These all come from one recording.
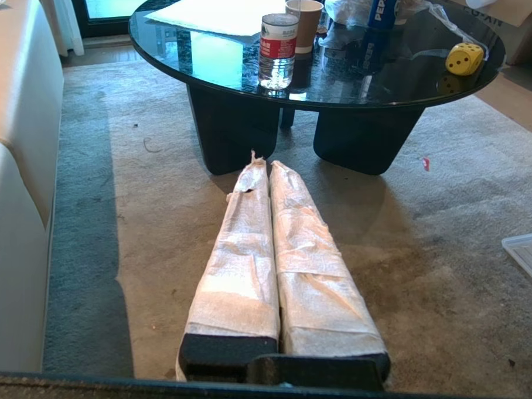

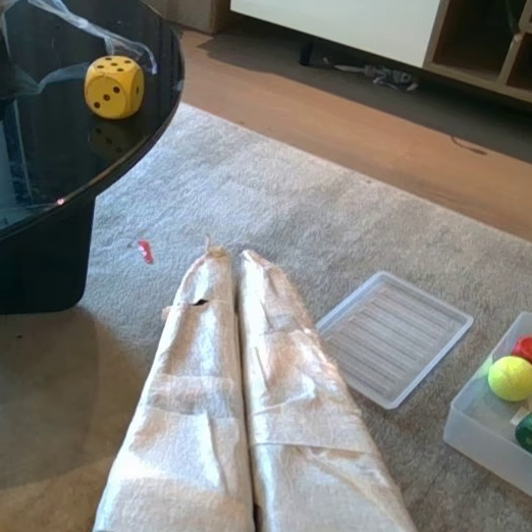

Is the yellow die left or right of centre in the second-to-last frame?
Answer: Right
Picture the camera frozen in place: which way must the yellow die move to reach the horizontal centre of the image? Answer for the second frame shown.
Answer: Right
